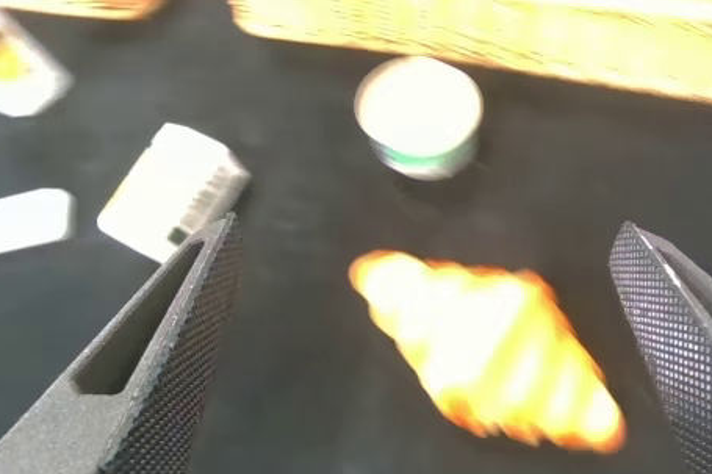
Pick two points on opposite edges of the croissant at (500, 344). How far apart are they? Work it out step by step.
Physical span ≈ 8.2 cm
Edges: (430, 396), (557, 303)
Apparent span = √((557 - 430)² + (396 - 303)²) = 157 px
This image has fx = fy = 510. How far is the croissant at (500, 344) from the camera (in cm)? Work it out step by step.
Depth = focal length × physical span / apparent span = 510 × 8.2 / 157 = 26.6 cm
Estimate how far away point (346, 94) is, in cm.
36.2
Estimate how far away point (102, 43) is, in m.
0.419
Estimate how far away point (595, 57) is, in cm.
31.4
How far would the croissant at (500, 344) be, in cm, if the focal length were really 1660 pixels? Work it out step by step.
Depth = focal length × physical span / apparent span = 1660 × 8.2 / 157 = 86.7 cm
